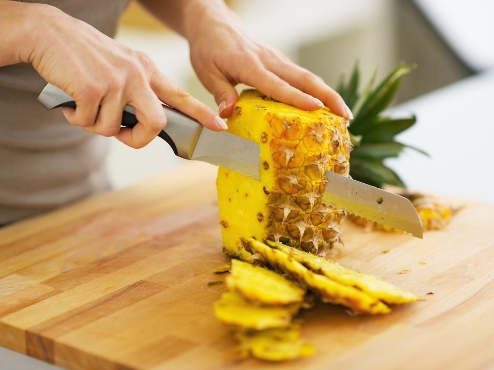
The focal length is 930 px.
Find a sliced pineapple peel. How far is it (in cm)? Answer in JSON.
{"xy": [349, 276], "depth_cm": 69.9}
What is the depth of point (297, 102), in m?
0.770
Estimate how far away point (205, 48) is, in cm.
88.1
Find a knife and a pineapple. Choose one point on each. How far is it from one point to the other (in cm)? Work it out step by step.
Knife: pixel (248, 163), depth ≈ 75.6 cm
Pineapple: pixel (283, 176), depth ≈ 75.0 cm
Gap in the image plane ≈ 3.0 cm
Depth gap = 75.6 − 75.0 = 0.6 cm
Straight-line distance = √(gap in the image plane² + depth gap²) = √(3.0² + 0.6²) = 3.1 cm
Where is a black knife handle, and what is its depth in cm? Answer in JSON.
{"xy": [171, 134], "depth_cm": 74.9}
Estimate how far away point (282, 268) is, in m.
0.692
